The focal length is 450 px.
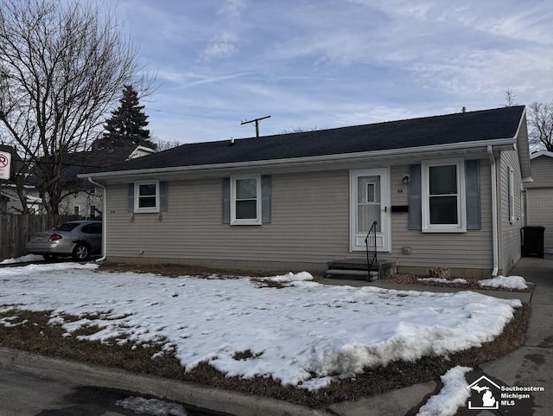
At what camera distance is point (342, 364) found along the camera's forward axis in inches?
165

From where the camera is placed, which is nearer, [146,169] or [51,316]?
[51,316]

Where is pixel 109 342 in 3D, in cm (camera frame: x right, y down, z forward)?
(-196, 158, 527)

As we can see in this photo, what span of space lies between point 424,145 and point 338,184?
2.29 metres

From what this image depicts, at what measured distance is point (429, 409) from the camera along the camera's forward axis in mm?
3457

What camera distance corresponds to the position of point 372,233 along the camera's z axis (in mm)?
10398

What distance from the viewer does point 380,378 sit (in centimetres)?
400

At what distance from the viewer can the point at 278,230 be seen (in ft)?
37.7

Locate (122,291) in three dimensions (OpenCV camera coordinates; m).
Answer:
(-2.88, 1.56, 8.36)

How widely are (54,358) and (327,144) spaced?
8.39 metres

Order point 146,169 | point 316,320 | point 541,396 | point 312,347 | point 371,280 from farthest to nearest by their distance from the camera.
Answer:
point 146,169
point 371,280
point 316,320
point 312,347
point 541,396

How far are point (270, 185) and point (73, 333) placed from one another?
6797 mm

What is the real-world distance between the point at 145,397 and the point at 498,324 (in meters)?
4.06

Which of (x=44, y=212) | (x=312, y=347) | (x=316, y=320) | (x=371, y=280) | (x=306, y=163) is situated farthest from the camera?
(x=44, y=212)

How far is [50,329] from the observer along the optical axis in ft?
19.2

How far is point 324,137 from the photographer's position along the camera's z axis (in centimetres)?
1298

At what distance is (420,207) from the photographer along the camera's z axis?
9.80 m

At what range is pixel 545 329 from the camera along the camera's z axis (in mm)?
5590

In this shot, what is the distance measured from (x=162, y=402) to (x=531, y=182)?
16863mm

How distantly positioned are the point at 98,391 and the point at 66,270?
338 inches

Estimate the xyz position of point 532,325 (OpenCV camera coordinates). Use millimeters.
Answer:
(3296, 1512, 5770)

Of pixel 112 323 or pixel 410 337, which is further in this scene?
pixel 112 323

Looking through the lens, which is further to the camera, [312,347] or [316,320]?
[316,320]
